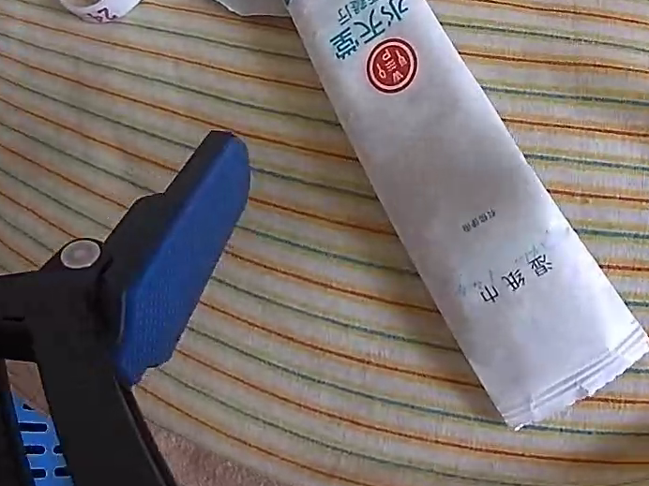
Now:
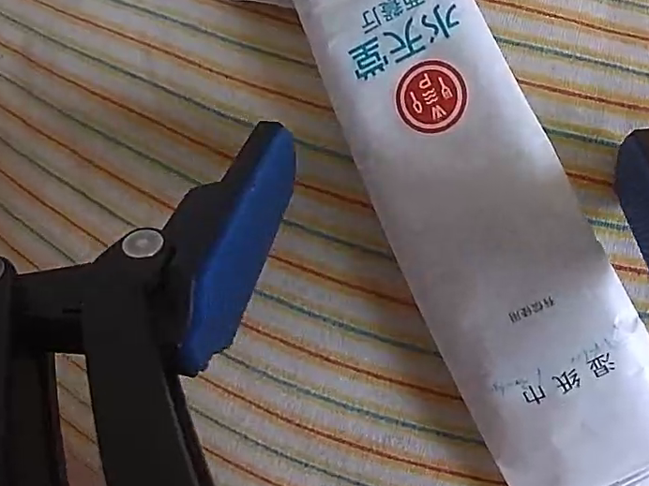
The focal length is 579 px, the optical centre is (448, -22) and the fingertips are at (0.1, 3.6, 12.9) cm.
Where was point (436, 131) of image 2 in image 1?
[397, 90]
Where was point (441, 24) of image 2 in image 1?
[395, 11]
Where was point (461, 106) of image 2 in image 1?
[414, 70]
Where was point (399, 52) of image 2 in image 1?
[366, 36]
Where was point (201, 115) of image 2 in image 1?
[221, 106]
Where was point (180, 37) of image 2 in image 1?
[201, 49]
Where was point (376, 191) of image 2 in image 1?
[357, 143]
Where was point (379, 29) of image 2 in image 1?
[350, 21]
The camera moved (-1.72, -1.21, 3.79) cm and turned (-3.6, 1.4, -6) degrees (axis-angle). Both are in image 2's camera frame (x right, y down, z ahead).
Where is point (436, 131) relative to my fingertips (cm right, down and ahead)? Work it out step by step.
Same point in image 1: (397, 90)
Lens distortion: small
Without the rotation = (397, 90) rotated by (3.6, -1.4, 6) degrees = (374, 46)
Disparity in y = 46 − 131 = -85 px
Pixels from centre = 46 − (-22) = 68 px
Depth = (focal length × move down − pixels from centre × move ahead) ÷ disparity = (579 × (-1.21) − 68 × 3.79) ÷ (-85) = (-700.59 − 257.72) ÷ (-85) = -958.31 ÷ (-85) = 11.3 cm
Right of the camera = (x − centre x) × depth ÷ focal length = (436 − 448) × 11.3 ÷ 579 = -0.2 cm
Down from the camera = (y − centre y) × depth ÷ focal length = (131 − (-22)) × 11.3 ÷ 579 = 3.0 cm
From the fingertips = (right, down, depth) − fingertips = (-0.2, 3.0, 11.3) − (0.1, 3.6, 12.9) = (-0.3, -0.6, -1.6) cm
Between the fingers? yes
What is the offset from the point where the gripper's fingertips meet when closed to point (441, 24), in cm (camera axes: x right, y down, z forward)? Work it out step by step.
Same point in image 1: (395, 11)
Lens distortion: small
Without the rotation = (395, 11) rotated by (3.6, -1.4, 6) degrees = (380, -32)
Disparity in x = 380 − 441 = -61 px
Pixels from centre = 380 − 448 = -68 px
Depth = (focal length × move right − pixels from centre × move ahead) ÷ disparity = (579 × (-1.72) − (-68) × 3.79) ÷ (-61) = (-995.88 − (-257.72)) ÷ (-61) = -738.16 ÷ (-61) = 12.1 cm
Right of the camera = (x − centre x) × depth ÷ focal length = (441 − 448) × 12.1 ÷ 579 = -0.1 cm
Down from the camera = (y − centre y) × depth ÷ focal length = (24 − (-22)) × 12.1 ÷ 579 = 1.0 cm
From the fingertips = (right, down, depth) − fingertips = (-0.1, 1.0, 12.1) − (0.1, 3.6, 12.9) = (-0.2, -2.6, -0.8) cm
Between the fingers? no
